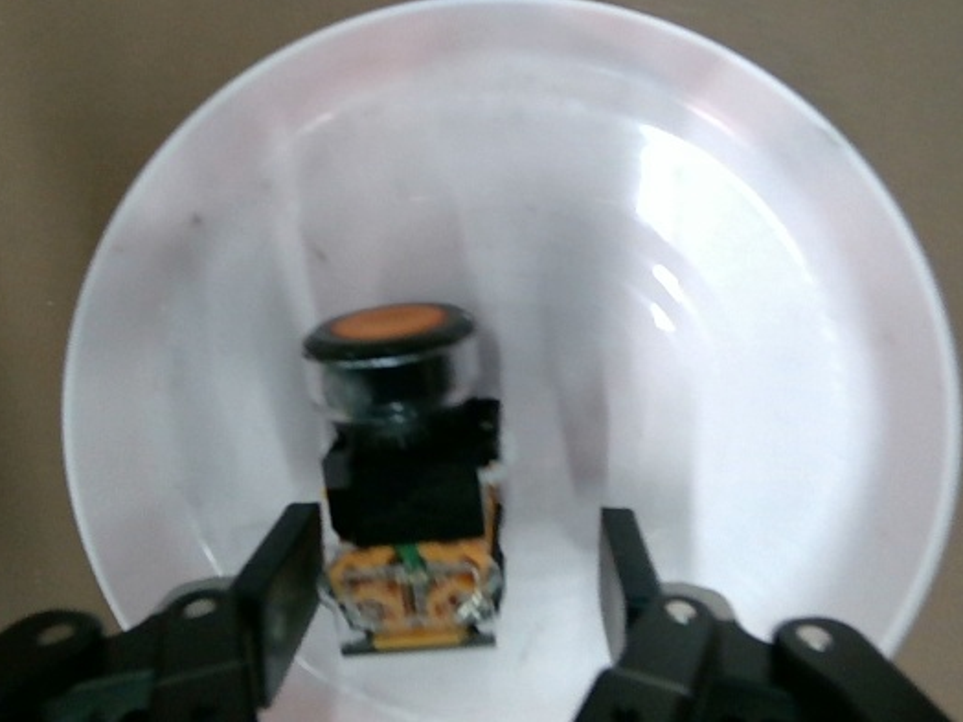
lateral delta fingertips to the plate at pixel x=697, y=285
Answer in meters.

Roughly 0.050 m right for the plate.

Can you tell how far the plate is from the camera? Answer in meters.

Somewhere near 0.152 m.

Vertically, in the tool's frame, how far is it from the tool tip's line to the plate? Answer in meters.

Jog 0.060 m up.

